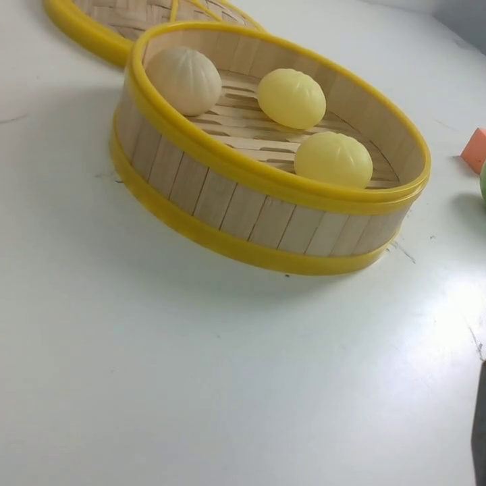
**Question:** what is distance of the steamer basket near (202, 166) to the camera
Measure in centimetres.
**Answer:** 35.3

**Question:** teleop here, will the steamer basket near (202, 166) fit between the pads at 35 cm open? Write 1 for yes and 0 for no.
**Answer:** 1

